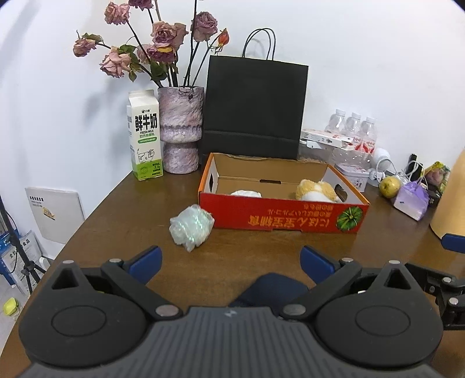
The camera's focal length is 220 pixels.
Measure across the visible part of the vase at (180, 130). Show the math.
Physical size ~ 10.9 cm
Edge pixels: (159, 130), (201, 130)
Size in pixels = 201 - 159 = 42 px
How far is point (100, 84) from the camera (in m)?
0.565
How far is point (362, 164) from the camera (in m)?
0.629
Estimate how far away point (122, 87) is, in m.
0.575
